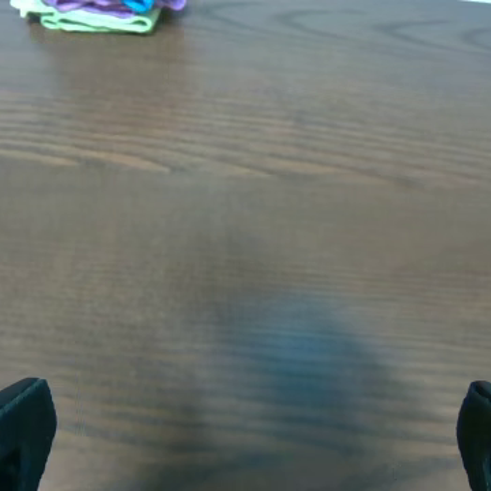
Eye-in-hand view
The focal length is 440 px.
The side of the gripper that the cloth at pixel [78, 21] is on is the left.
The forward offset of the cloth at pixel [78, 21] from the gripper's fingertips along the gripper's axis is 38.7 centimeters.
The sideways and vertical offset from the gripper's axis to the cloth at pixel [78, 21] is 16.2 centimeters left and 8.0 centimeters up.
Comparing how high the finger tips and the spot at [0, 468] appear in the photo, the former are higher.
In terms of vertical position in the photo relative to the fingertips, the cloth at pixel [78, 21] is further up.
